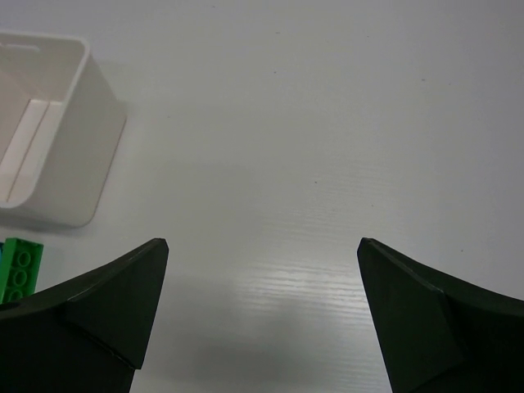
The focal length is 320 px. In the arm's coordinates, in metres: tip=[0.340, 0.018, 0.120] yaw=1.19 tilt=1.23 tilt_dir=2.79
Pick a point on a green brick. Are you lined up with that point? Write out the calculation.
Green brick: at (20, 254)
Spot straight below the gripper: (275, 282)
Gap right in the image ≈ -0.213 m
Gap up in the image ≈ 0.023 m
Image right, in the arm's axes = (cos(yaw), sin(yaw)) = (cos(1.19), sin(1.19)) = (0.372, 0.928)
Image up, in the arm's axes = (-sin(yaw), cos(yaw)) = (-0.928, 0.372)
Move = gap right × image right + gap up × image up = -0.213 × (0.372, 0.928) + 0.023 × (-0.928, 0.372) = (-0.101, -0.189) m
Goal = tip + move = (0.340, 0.018) + (-0.101, -0.189) = (0.239, -0.171) m
Length of the move = √((-0.101)² + (-0.189)²) = 0.214 m
Lined up (within 0.02 m)? 0.214 ≥ 0.02, so no
